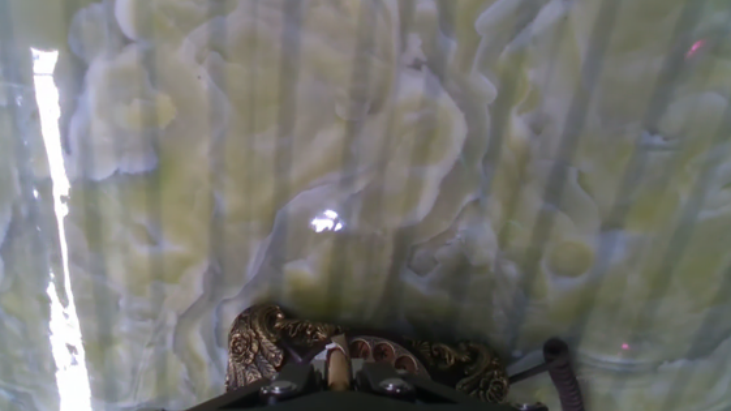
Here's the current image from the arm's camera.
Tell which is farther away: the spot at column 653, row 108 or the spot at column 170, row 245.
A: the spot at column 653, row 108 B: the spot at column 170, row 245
B
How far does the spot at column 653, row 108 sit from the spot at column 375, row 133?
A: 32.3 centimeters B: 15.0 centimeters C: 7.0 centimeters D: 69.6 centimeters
B
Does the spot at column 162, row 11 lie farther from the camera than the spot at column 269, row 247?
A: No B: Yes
A
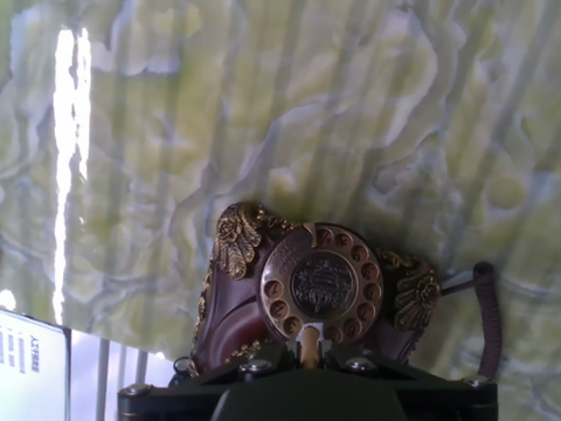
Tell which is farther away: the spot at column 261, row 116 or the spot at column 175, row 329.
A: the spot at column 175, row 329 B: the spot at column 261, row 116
A
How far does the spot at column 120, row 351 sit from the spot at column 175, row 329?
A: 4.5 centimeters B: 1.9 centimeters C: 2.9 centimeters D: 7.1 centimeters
D
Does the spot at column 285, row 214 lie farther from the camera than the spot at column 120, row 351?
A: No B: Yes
A
